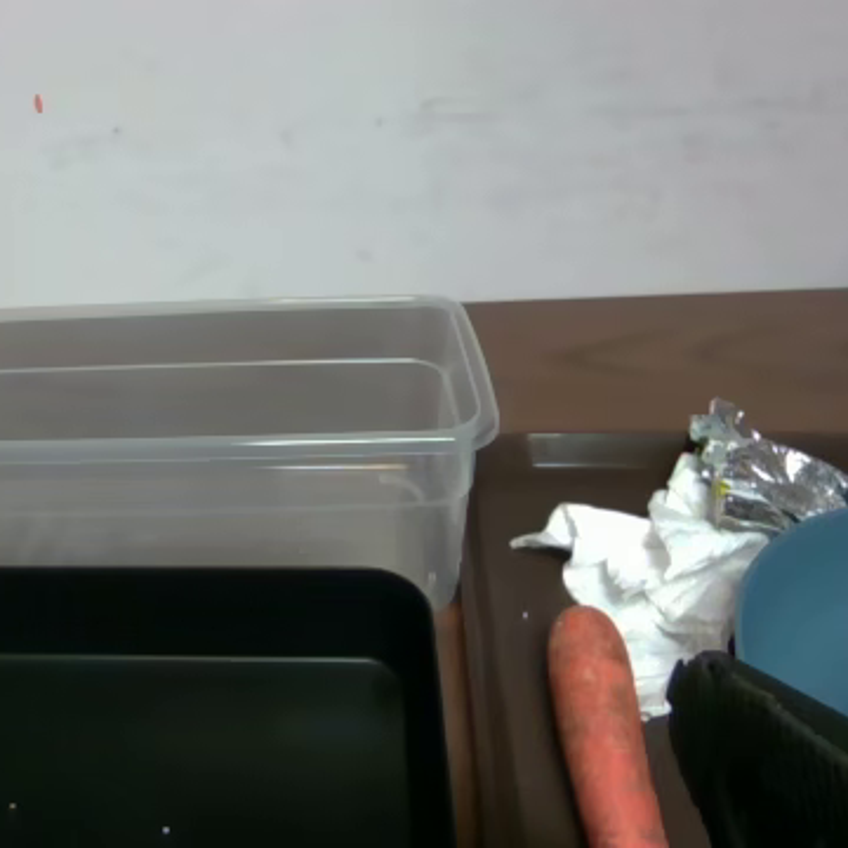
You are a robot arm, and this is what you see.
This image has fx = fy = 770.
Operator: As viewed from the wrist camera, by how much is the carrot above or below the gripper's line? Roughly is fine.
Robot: 12 cm down
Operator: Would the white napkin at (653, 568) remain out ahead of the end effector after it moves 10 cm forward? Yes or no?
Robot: yes
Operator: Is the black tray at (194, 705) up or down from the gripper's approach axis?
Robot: down
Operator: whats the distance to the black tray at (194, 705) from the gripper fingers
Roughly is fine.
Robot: 21 cm
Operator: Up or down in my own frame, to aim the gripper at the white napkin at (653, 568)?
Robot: down
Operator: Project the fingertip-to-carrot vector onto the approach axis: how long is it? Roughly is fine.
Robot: 11 cm
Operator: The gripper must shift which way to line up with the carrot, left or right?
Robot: right
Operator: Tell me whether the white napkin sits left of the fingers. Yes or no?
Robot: no
